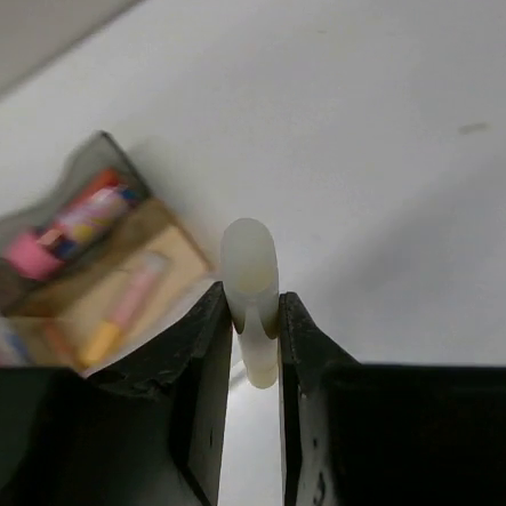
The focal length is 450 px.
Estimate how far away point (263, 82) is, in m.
0.440
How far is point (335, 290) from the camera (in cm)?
40.0
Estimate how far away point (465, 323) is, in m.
0.382
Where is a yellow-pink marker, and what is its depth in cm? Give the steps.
Location: (143, 281)
Edges: (88, 366), (160, 255)
Span in the image = √((160 − 88)² + (366 − 255)²) = 132 px
True span ≈ 11.8 cm
Distance = focal length × true span / span in the image = 450 × 11.8 / 132 = 40.2 cm
